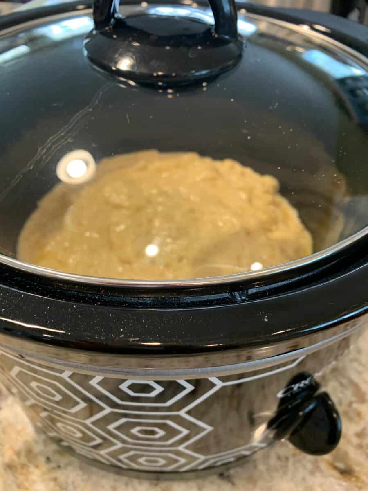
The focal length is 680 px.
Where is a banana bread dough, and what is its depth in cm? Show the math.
Position in the image: (165, 221)
Endpoints: (24, 226), (297, 217)
Apparent size = sqrt((297 - 24)^2 + (226 - 217)^2) = 273 px
True size ≈ 15.5 cm
Depth = focal length * true size / apparent size = 680 * 15.5 / 273 = 38.6 cm
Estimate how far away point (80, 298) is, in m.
0.281
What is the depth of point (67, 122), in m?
0.374
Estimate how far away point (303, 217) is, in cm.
39.9
